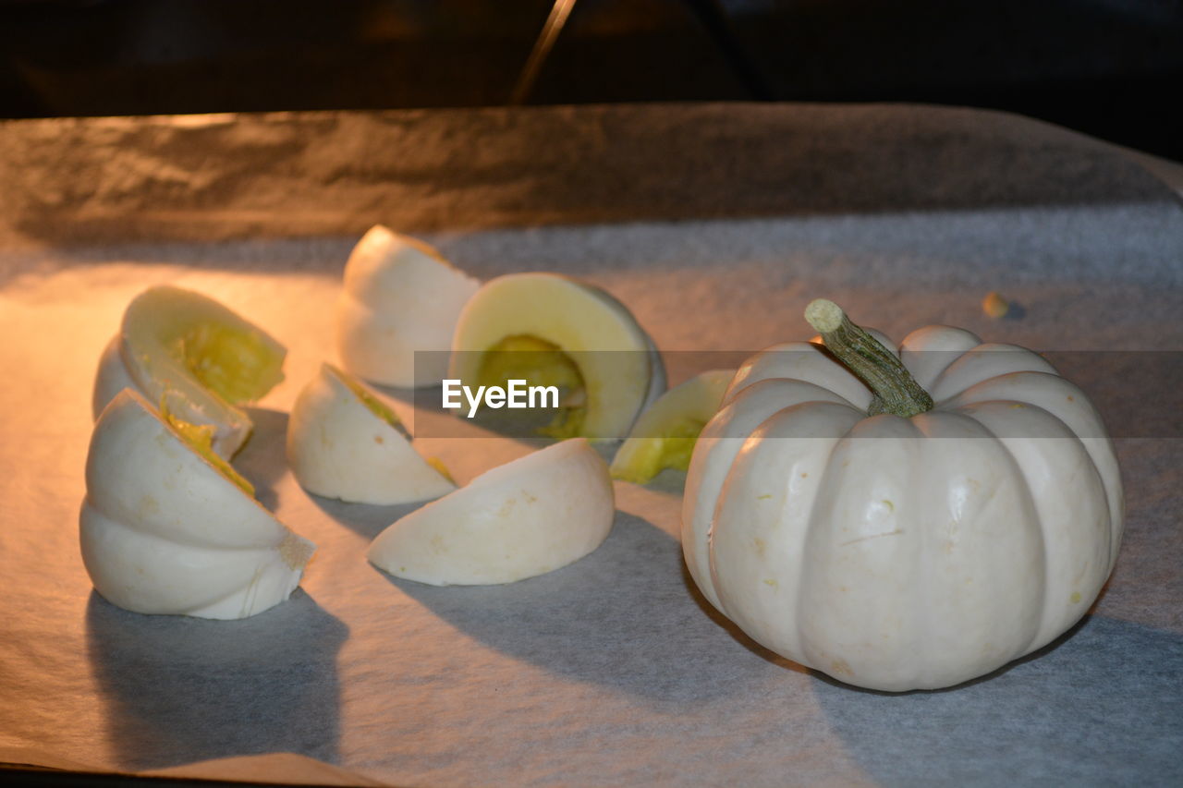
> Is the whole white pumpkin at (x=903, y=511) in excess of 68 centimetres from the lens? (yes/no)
no
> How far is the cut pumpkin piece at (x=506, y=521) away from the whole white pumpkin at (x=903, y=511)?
About 10.9 centimetres apart.
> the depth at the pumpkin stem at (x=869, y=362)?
Depth: 38.5 centimetres.
